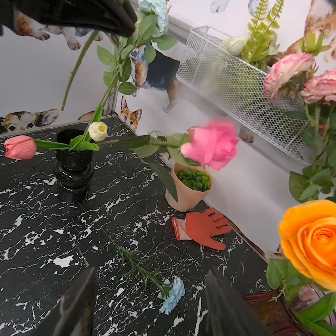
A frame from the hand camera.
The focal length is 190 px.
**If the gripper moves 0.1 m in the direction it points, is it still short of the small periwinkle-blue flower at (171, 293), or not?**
Yes.

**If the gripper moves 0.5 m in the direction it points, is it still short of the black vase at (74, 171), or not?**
No.

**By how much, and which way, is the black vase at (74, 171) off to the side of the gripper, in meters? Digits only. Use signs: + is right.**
-0.197

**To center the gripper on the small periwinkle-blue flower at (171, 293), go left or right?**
right

